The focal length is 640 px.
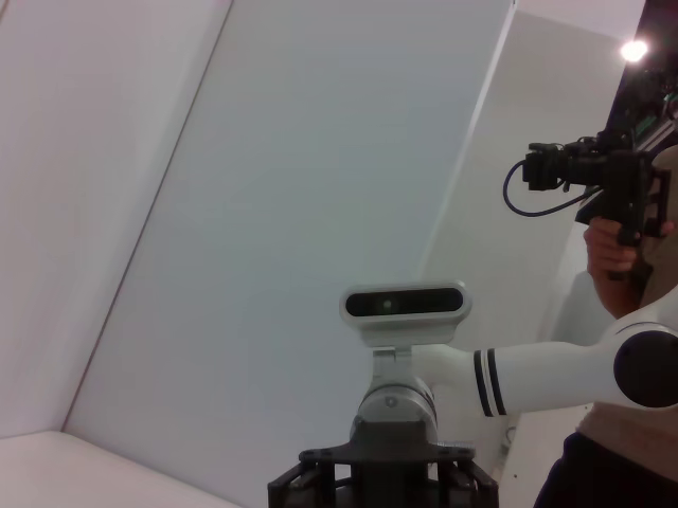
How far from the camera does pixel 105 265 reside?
33.59 inches

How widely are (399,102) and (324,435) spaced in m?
0.46

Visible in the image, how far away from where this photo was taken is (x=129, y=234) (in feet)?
2.91

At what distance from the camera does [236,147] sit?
35.65 inches

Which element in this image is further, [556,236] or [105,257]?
[556,236]

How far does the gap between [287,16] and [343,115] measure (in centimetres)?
16.7

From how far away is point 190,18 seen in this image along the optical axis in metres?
0.85

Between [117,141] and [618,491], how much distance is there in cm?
91.0

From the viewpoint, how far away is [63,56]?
2.121 feet

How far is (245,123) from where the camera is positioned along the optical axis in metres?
0.91

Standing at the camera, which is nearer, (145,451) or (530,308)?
(145,451)

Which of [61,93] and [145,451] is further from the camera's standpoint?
[145,451]

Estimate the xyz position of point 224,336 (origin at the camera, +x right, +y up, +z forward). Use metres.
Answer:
(-0.146, -0.107, 0.876)

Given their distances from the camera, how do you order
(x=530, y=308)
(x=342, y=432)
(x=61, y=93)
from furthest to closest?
(x=530, y=308), (x=342, y=432), (x=61, y=93)

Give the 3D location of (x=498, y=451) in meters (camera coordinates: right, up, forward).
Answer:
(0.463, -0.541, 1.806)

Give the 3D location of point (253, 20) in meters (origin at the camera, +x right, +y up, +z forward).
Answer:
(-0.111, 0.336, 0.922)

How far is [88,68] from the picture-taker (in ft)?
2.26

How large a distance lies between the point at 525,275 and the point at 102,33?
1.29m

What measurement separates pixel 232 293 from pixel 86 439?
0.28 m

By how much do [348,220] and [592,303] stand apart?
242.9 centimetres

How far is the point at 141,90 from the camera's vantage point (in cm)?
80.0

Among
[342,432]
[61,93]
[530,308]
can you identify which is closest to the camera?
[61,93]

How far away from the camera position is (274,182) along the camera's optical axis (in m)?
0.89
